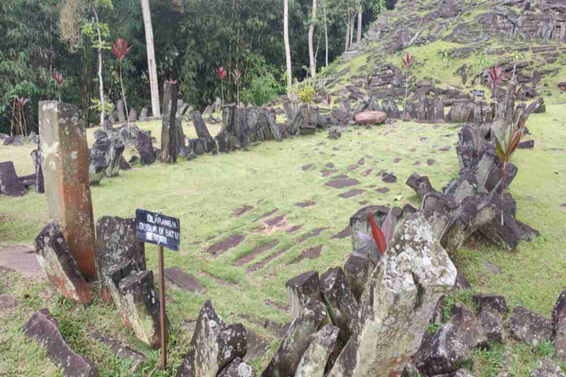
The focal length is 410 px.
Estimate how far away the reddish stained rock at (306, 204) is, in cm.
577.0
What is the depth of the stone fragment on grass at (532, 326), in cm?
266.4
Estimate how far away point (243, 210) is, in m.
5.586
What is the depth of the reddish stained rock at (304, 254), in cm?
427.7
